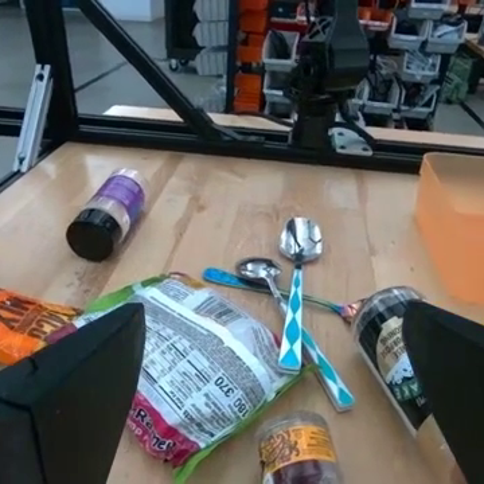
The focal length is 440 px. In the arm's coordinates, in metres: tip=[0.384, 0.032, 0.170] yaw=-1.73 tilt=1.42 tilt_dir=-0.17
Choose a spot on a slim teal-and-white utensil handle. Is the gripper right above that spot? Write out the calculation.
Slim teal-and-white utensil handle: pixel (289, 362)
Spot straight below the gripper: below the image
Gap right in the image ≈ 0.031 m
Gap up in the image ≈ 0.120 m
Image right, in the arm's axes = (cos(yaw), sin(yaw)) = (cos(-1.73), sin(-1.73)) = (-0.159, -0.987)
Image up, in the arm's axes = (-sin(yaw), cos(yaw)) = (0.987, -0.159)
Move = gap right · image right + gap up · image up = 0.031 · (-0.159, -0.987) + 0.120 · (0.987, -0.159) = (0.114, -0.050) m
New position = tip + move = (0.384, 0.032) + (0.114, -0.050) = (0.498, -0.018) m
Length of the move = √(0.114² + (-0.050)²) = 0.124 m
Lined up (within 0.02 m)? 0.124 ≥ 0.02, so no
